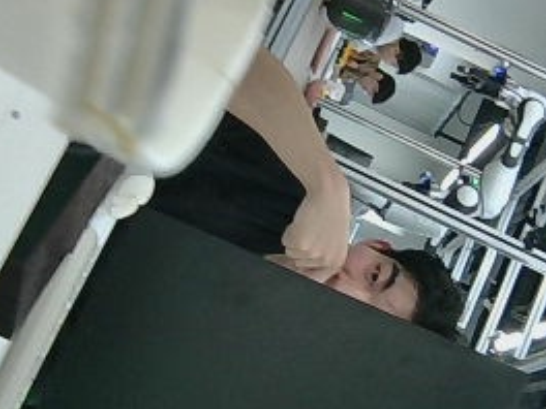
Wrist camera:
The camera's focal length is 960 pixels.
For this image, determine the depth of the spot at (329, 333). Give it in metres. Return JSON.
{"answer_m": 0.685}

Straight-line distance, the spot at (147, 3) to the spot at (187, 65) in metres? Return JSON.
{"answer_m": 0.022}

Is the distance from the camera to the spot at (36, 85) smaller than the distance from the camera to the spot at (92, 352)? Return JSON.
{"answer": true}

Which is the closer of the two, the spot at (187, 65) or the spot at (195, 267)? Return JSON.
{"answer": "spot at (187, 65)"}

